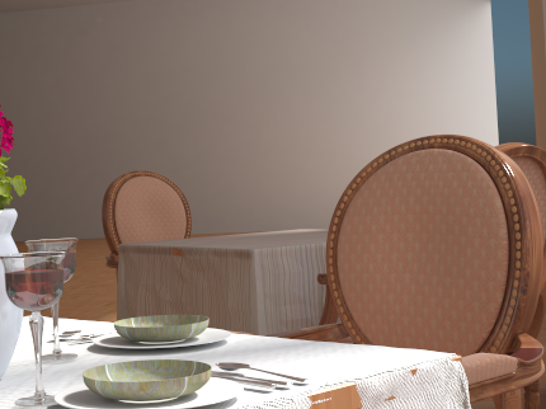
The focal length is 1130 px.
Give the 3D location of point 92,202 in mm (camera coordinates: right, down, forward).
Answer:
(-3088, -29, 19064)

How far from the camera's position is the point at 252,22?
1860cm

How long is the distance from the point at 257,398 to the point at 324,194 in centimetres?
1753

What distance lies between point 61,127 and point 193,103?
2.36 meters

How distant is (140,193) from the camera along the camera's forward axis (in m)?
4.38

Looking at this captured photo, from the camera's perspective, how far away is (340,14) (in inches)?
724

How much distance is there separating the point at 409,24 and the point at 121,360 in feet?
57.1

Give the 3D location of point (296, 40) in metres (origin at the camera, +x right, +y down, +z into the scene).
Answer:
(0.37, -2.69, 18.51)

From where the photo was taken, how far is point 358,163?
18422 mm

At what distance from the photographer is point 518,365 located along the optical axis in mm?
1580

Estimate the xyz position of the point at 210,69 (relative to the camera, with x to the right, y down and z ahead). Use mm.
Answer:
(-1046, -2252, 18711)

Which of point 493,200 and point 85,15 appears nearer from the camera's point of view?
point 493,200

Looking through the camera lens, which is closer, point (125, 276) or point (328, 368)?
point (328, 368)

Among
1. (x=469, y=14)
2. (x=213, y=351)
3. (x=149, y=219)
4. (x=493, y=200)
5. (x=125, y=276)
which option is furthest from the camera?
(x=469, y=14)

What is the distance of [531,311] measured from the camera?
69.6 inches

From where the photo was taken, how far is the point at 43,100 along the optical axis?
19.1m

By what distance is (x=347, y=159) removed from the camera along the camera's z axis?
18448 mm

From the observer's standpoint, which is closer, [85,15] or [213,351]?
[213,351]

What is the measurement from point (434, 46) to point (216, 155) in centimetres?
391

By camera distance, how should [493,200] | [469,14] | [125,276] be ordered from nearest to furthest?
1. [493,200]
2. [125,276]
3. [469,14]

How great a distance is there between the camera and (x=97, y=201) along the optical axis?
1905cm

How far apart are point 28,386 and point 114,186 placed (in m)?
3.26

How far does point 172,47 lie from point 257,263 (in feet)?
52.4
